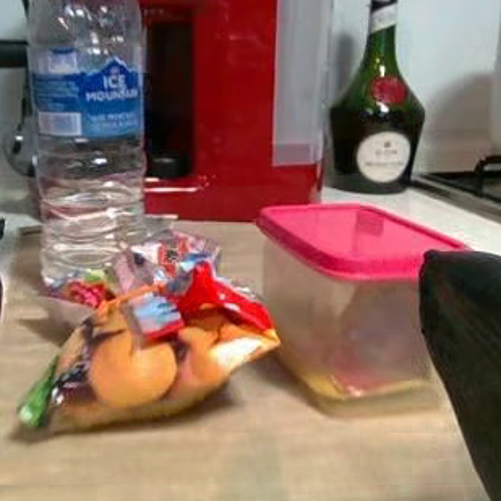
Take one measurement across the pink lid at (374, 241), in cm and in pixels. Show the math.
Physical size ≈ 7.4 cm
Opposite edges: (276, 241), (459, 241)
Size in the image = 459 - 276 = 183 px
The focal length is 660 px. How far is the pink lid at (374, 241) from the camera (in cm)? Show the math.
Depth = focal length * physical size / size in the image = 660 * 7.4 / 183 = 26.7 cm
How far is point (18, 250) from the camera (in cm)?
48.4
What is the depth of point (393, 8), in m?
0.680
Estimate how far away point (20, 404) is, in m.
0.275
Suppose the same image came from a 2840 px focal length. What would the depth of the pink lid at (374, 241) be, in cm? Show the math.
Depth = focal length * physical size / size in the image = 2840 * 7.4 / 183 = 114.8 cm
